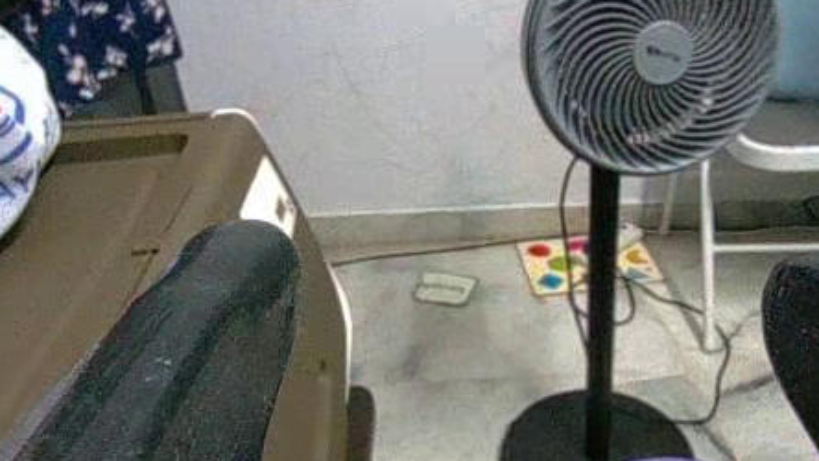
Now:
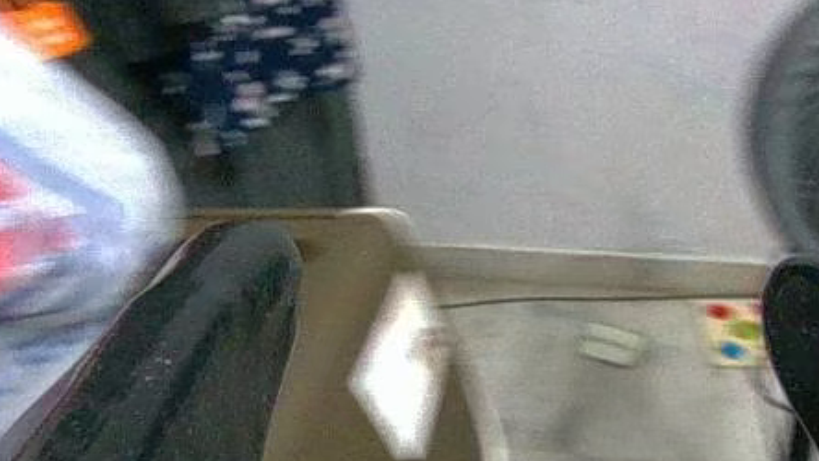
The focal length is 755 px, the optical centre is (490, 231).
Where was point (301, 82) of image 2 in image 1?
[119, 58]
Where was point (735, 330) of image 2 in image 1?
[551, 265]
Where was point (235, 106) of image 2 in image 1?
[71, 76]
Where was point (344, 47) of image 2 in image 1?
[161, 24]
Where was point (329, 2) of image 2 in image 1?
out of view
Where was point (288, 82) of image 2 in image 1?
[112, 57]
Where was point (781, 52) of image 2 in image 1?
out of view
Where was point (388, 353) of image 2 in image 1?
[256, 207]
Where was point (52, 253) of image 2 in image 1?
out of view
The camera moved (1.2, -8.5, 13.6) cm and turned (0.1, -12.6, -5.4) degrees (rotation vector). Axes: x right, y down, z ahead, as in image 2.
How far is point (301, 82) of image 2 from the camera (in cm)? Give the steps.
Same point in image 1: (119, 58)
Lens distortion: small
Without the rotation = (119, 58) rotated by (-0.1, 12.6, 5.4) degrees = (324, 48)
Shift in y = 48 - 82 = -34 px
Pixels from centre = 48 - 231 = -183 px
Depth = (focal length * move down - pixels from centre * move ahead) / shift = (755 * (-8.5) - (-183) * 13.6) / (-34) = (-6417.5 - (-2488.8)) / (-34) = -3928.7 / (-34) = 115.5 cm
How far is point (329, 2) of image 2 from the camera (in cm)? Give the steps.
Same point in image 1: out of view, so can't triangulate
Estimated depth: about 113.9 cm
